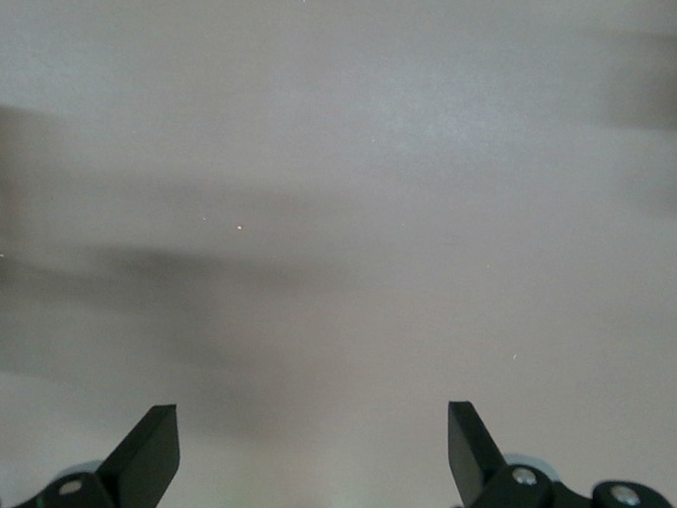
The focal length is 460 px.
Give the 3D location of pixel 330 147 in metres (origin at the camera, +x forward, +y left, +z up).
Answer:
(0.543, 0.010, 0.126)

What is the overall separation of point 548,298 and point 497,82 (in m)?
0.272

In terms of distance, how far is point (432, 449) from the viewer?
24.89 inches

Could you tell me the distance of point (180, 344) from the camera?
2.007ft

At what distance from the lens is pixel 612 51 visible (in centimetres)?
50.3

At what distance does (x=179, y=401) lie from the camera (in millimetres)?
632

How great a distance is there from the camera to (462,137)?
0.533 metres

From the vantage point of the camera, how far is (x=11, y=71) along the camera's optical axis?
0.538 meters

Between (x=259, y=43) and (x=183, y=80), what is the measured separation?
0.099m

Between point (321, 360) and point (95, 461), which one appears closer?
point (321, 360)

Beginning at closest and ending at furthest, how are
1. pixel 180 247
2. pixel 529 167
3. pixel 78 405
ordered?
pixel 529 167
pixel 180 247
pixel 78 405

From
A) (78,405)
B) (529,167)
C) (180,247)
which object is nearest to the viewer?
(529,167)

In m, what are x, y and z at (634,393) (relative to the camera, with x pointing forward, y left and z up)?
(0.599, -0.391, -0.184)

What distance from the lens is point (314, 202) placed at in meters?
0.559

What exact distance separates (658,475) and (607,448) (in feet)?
0.276

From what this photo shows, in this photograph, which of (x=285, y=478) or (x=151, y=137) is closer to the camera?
(x=151, y=137)

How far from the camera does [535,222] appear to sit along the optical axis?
1.813ft

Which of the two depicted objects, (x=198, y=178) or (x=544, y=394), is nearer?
(x=198, y=178)

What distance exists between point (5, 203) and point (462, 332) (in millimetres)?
603

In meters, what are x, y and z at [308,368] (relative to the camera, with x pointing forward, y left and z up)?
(0.612, 0.039, -0.151)

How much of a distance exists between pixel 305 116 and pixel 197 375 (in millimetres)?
368

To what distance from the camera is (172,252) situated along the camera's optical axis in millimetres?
582

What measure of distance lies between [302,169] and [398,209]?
4.95 inches
